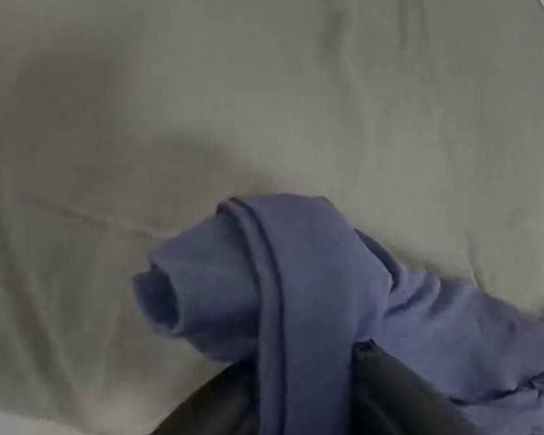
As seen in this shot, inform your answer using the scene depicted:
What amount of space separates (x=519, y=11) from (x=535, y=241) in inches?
22.41

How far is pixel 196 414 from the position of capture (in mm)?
75

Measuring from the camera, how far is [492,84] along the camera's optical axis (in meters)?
0.439

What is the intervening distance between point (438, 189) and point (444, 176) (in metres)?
0.018

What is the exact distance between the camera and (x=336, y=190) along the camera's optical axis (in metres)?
0.253

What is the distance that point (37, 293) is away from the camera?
0.499 feet

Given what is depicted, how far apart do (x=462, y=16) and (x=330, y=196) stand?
38.1 centimetres

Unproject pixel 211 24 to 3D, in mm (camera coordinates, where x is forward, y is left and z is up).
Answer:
(219, 40, 118)

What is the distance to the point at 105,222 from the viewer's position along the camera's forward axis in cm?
17.3

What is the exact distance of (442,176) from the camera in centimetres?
32.6

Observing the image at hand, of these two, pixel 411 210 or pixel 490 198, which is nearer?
pixel 411 210

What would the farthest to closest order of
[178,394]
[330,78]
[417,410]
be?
[330,78] > [178,394] > [417,410]

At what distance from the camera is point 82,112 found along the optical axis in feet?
0.566

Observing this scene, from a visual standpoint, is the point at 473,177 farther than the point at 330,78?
Yes

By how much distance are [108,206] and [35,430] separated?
111mm

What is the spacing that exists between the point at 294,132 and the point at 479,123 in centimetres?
27.0

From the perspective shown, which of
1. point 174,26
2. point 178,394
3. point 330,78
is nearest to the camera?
point 178,394

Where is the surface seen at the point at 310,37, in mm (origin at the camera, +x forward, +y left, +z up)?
(261, -26, 130)

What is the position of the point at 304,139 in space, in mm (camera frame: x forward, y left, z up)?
(245, -21, 50)

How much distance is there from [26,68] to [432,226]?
305 millimetres

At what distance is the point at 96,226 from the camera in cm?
17.1

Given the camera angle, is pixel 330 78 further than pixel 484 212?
No

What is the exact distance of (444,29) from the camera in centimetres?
38.7
